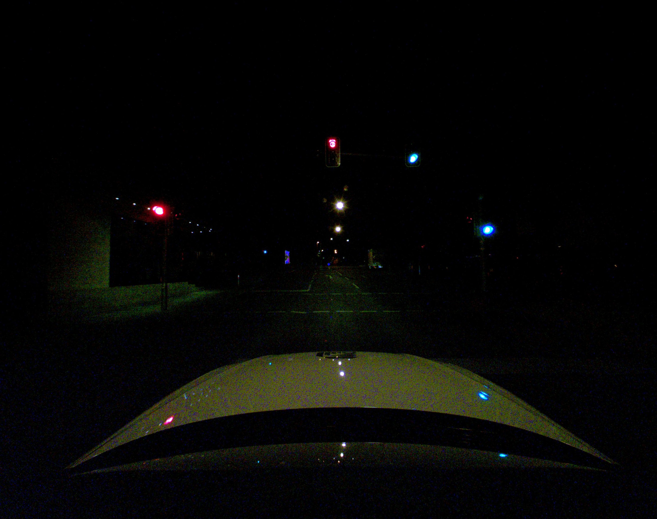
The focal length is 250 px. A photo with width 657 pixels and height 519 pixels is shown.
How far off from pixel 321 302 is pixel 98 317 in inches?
250

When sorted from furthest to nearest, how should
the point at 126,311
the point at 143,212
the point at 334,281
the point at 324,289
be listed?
the point at 334,281 → the point at 324,289 → the point at 143,212 → the point at 126,311

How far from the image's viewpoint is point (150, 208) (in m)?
7.61

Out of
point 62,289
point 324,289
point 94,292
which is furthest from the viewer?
point 324,289

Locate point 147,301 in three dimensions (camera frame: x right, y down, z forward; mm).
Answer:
(-6629, 1533, 8757)

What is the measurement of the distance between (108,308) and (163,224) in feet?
9.55

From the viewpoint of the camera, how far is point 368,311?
23.7 feet

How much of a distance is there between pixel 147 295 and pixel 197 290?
297cm

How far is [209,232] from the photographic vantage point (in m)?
12.2

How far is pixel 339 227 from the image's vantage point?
49040 millimetres

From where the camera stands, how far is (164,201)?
9.28m

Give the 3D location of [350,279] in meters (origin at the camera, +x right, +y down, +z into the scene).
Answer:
(1.38, 1.68, 19.49)

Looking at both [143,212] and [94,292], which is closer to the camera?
[94,292]

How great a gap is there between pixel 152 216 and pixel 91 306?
3.54 m

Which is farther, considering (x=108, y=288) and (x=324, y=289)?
(x=324, y=289)

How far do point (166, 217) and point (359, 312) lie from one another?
662cm

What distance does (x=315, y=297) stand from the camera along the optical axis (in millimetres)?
10254

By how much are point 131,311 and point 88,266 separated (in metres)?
1.60

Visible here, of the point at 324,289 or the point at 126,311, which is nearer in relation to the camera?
the point at 126,311

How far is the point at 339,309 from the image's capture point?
758 cm

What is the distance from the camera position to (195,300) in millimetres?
9380

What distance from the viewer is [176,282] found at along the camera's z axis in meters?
10.4

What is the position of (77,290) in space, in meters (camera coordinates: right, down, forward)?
(-6.66, 0.83, 6.41)
